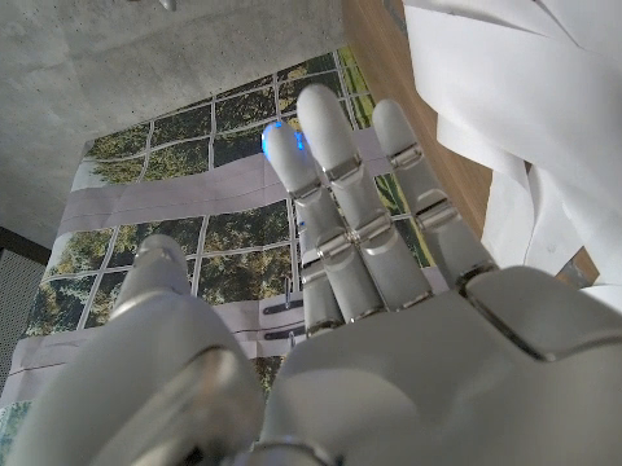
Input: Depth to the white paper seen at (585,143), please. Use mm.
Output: 197 mm
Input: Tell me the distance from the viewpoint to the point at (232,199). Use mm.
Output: 729 mm
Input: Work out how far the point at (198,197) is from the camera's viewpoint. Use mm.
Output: 748 mm
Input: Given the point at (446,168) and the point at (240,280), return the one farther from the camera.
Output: The point at (240,280)
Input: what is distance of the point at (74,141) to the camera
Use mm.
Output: 1073 mm
